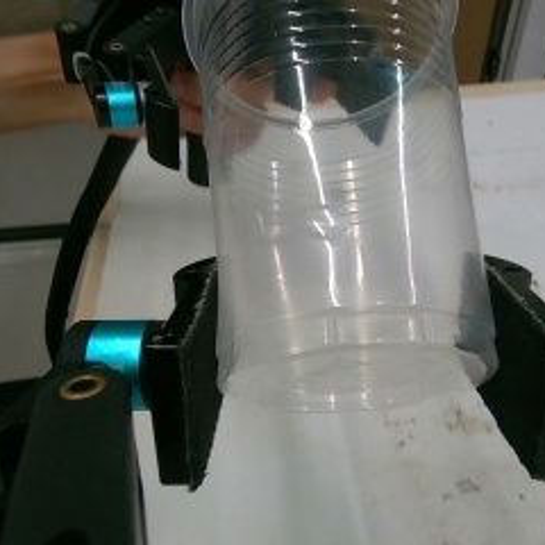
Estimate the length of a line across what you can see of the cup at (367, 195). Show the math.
Actual size ≈ 4.8 cm
Edges: (217, 211), (467, 185)
Apparent size = √((467 − 217)² + (211 − 185)²) = 251 px
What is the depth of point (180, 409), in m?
0.077
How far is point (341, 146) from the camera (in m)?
0.084
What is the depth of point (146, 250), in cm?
34.3
